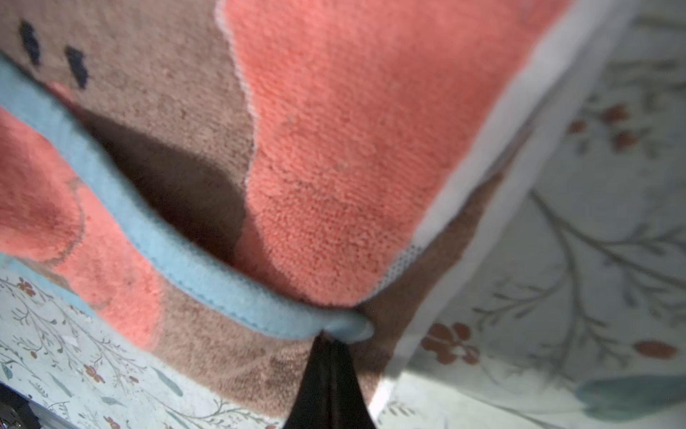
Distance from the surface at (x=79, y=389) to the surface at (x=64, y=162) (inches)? 9.2 in
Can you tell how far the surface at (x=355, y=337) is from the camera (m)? 0.079 m
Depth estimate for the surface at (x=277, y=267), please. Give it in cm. 7.1 cm
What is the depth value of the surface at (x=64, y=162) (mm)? 80 mm
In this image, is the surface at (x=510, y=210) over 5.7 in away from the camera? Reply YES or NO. NO
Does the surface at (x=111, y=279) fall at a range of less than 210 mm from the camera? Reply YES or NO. YES
